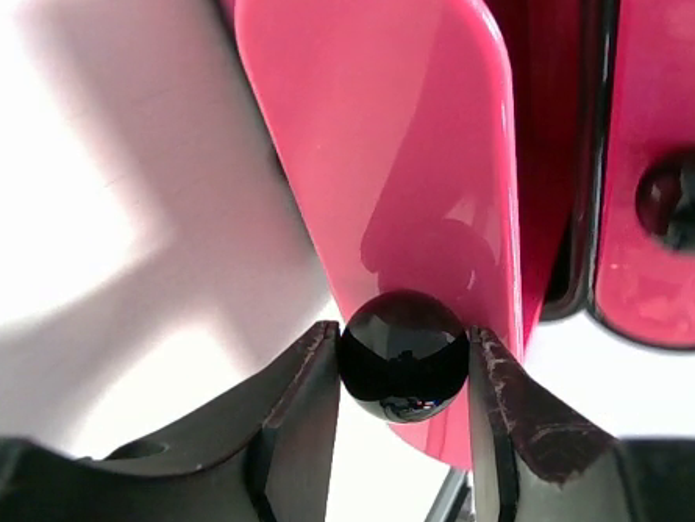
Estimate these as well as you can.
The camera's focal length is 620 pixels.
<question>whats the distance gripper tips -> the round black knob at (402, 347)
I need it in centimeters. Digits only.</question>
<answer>1.3</answer>
